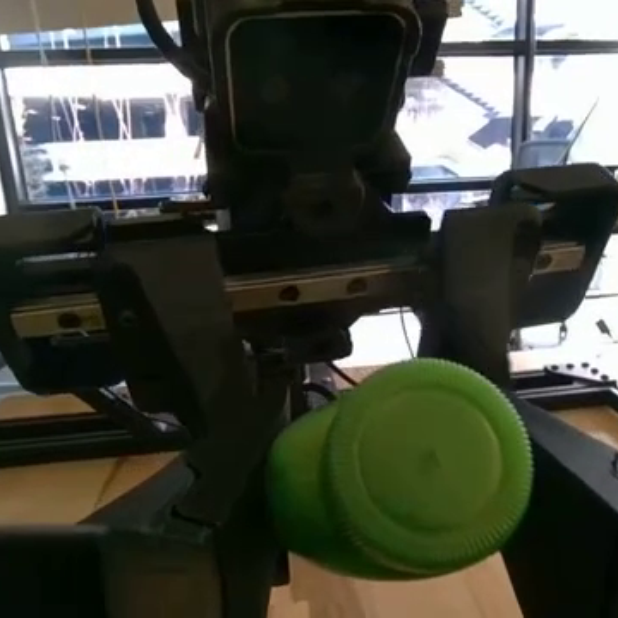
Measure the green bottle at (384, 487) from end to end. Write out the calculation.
True span ≈ 3.6 cm
Edge pixels: (283, 538), (518, 421)
Span in the image = √((518 - 283)² + (538 - 421)²) = 263 px
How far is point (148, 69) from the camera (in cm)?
304.9
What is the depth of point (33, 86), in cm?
300.4
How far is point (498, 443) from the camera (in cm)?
6.9
